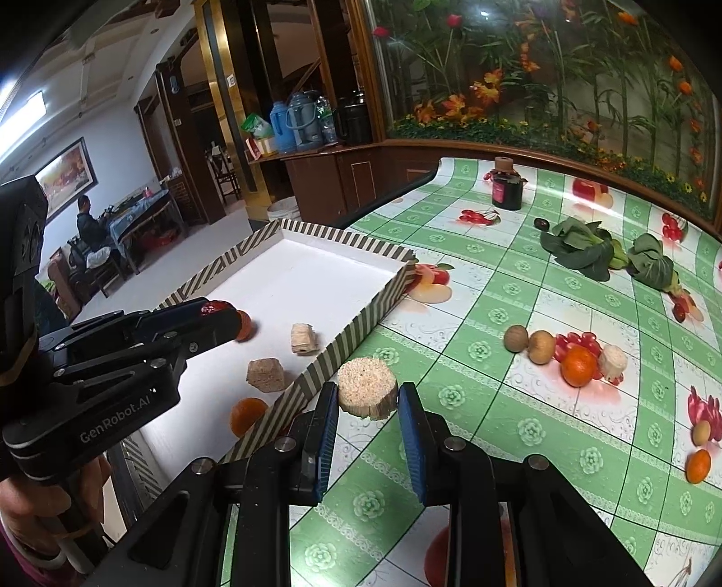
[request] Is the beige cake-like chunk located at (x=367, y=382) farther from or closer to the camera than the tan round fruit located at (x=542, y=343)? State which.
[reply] closer
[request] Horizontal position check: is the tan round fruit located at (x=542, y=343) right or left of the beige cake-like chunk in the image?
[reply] right
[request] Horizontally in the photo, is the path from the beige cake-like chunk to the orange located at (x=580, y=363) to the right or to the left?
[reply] right
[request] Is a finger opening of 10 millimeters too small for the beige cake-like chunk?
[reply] Yes
